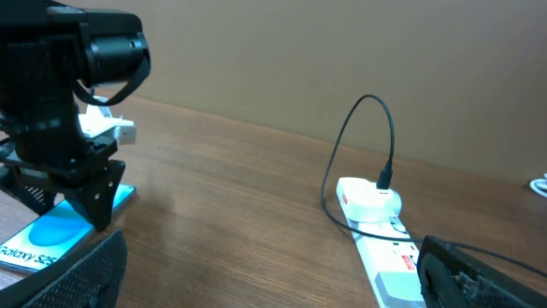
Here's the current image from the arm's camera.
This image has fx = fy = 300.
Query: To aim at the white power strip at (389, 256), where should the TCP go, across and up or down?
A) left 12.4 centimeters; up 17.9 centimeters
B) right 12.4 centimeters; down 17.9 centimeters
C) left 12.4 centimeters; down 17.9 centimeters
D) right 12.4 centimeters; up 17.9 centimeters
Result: B) right 12.4 centimeters; down 17.9 centimeters
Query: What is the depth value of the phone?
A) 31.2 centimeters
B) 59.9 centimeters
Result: A) 31.2 centimeters
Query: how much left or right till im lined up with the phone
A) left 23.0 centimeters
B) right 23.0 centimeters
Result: A) left 23.0 centimeters
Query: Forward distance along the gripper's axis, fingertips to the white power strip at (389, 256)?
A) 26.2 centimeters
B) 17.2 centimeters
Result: B) 17.2 centimeters
